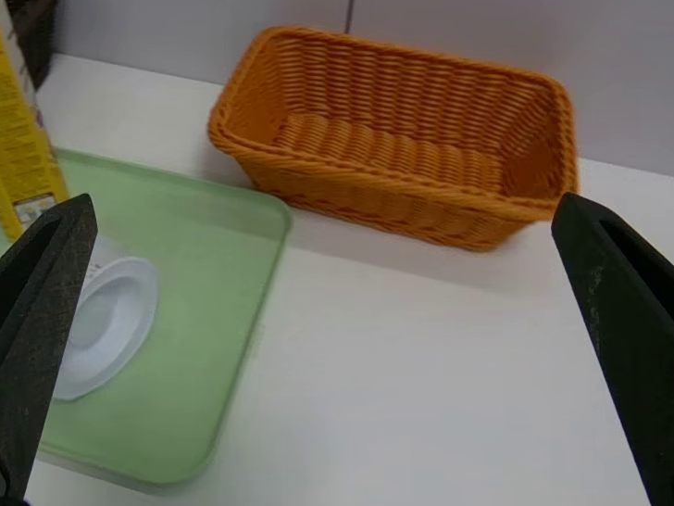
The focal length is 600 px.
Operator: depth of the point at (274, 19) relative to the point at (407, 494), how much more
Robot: 19.9 centimeters.
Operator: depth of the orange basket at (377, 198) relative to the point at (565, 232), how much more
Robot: 37.5 centimeters.
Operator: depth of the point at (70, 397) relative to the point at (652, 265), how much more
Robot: 29.0 centimeters.
